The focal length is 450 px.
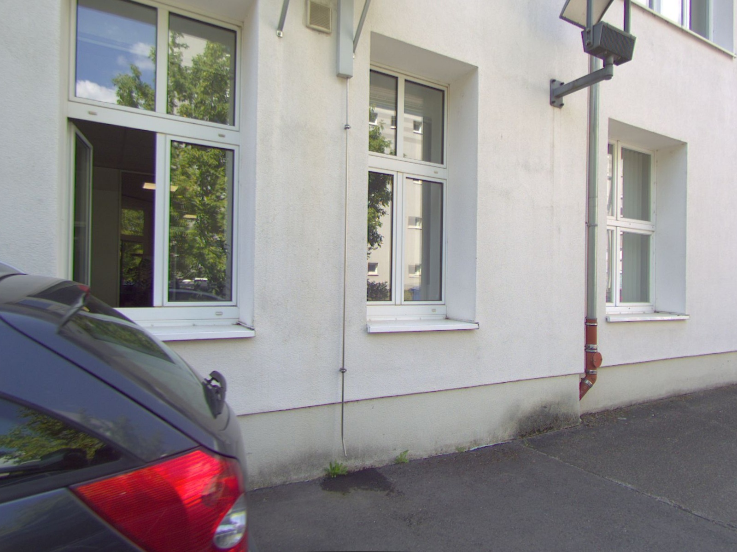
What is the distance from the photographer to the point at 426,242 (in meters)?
4.85

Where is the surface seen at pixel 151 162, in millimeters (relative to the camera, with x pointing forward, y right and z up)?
(3130, -1506, 760)

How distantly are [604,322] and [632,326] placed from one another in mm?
629

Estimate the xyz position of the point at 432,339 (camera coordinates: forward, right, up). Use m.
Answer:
(3.90, 0.55, -0.53)

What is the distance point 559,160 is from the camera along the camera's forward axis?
4.82m

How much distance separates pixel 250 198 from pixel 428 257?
230 centimetres

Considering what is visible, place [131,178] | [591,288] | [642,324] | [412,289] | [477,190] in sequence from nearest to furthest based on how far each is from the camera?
1. [477,190]
2. [412,289]
3. [591,288]
4. [642,324]
5. [131,178]

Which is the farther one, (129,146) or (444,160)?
(129,146)

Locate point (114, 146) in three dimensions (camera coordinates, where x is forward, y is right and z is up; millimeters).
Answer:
(6305, -3555, 1738)

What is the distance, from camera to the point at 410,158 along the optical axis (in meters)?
4.32

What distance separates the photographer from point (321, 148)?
133 inches

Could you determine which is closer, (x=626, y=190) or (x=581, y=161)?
(x=581, y=161)

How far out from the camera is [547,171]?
4.67m

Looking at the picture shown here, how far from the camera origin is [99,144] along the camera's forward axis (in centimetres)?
620

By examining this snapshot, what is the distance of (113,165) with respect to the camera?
720 centimetres

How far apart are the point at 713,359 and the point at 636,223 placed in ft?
7.66

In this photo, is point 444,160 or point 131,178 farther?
point 131,178

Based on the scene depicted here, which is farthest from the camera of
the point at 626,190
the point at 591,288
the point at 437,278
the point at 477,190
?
the point at 626,190

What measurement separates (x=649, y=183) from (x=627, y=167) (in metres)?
0.42

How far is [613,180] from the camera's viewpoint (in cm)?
626

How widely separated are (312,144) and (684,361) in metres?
6.10

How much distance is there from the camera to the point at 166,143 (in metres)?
3.22

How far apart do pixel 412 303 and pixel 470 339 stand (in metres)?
0.62
